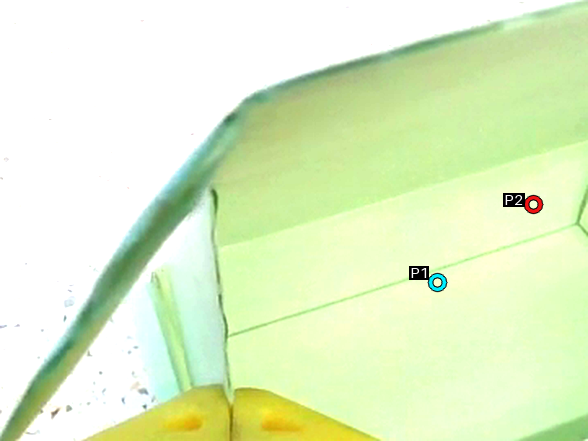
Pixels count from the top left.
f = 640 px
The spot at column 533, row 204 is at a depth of 21.0 cm.
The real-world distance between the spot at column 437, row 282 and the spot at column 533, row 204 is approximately 3.9 cm.
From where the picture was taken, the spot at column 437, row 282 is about 21.2 cm away.
